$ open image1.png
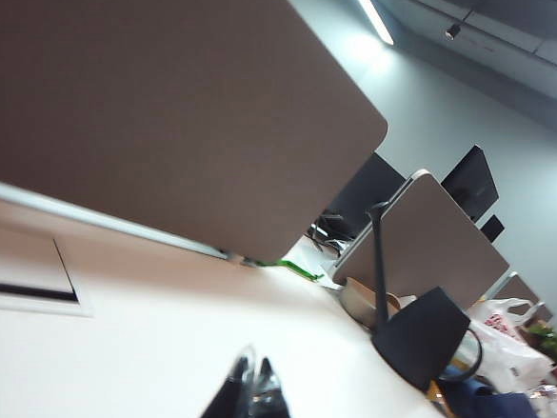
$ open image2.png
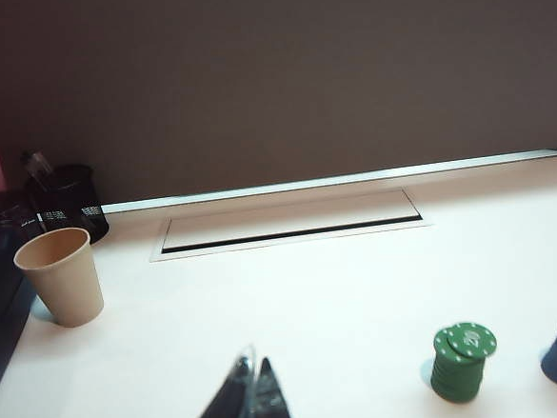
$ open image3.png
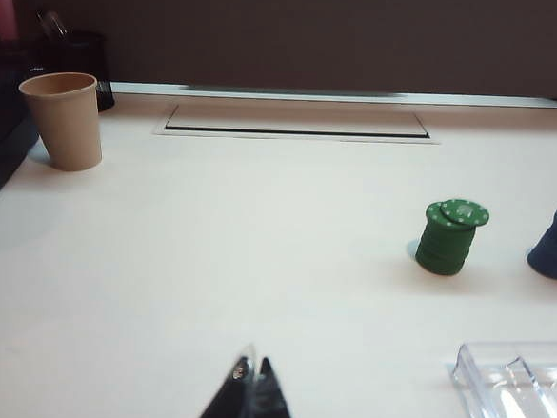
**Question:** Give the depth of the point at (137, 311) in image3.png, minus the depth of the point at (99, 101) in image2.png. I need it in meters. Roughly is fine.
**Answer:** -0.29 metres

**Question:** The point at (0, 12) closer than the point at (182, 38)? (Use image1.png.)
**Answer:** yes

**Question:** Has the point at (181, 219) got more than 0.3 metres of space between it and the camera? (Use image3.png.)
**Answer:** yes

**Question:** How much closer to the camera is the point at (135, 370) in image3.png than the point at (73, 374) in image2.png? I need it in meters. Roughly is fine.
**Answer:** 0.16 metres

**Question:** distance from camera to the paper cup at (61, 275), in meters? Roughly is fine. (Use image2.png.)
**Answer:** 0.46 metres

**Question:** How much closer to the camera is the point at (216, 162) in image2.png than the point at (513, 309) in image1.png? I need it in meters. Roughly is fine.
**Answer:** 1.09 metres

